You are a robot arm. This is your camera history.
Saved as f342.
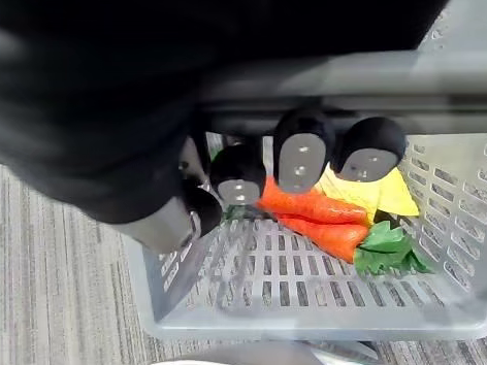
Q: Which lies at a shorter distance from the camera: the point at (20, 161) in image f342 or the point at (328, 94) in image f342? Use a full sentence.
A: In the comparison between the point at (20, 161) in image f342 and the point at (328, 94) in image f342, the closer to the camera is the point at (20, 161) in image f342.
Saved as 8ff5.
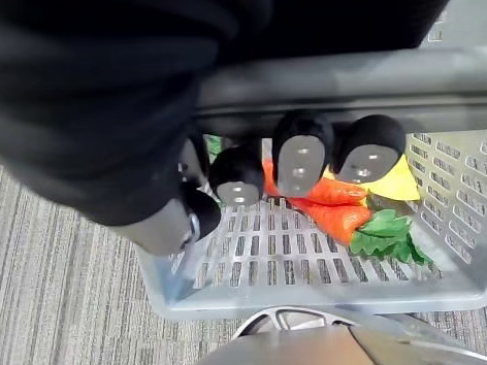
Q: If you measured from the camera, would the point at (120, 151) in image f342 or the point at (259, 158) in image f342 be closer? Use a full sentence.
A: Comparing the point at (120, 151) in image f342 and the point at (259, 158) in image f342, the smaller distance from the camera belongs to the point at (120, 151) in image f342.
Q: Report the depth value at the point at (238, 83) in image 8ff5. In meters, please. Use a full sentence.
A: The distance between the lens and the point at (238, 83) in image 8ff5 is 0.083 m.
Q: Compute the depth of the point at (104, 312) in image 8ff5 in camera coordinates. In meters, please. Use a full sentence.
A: The range from the camera to the point at (104, 312) in image 8ff5 is 0.629 m.
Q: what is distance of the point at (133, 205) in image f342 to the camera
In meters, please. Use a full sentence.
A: From the lens, the point at (133, 205) in image f342 is about 0.072 m away.
